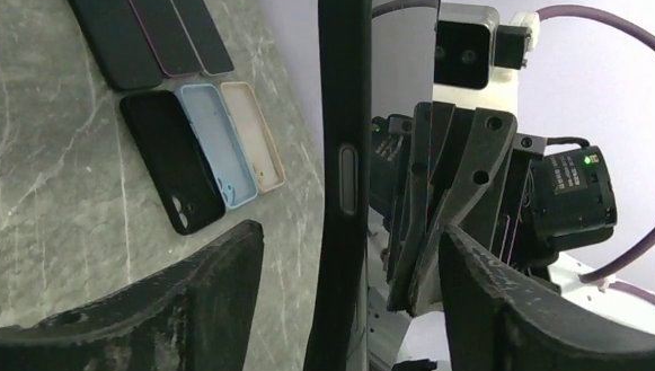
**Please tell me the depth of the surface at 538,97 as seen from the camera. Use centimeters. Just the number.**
73.9

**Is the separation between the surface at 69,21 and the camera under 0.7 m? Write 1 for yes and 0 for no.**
1

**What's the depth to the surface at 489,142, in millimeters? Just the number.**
237

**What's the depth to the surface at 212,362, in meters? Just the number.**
0.106

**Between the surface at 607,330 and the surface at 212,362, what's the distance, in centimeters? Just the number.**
7.7

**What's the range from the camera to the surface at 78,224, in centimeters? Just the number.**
41.5

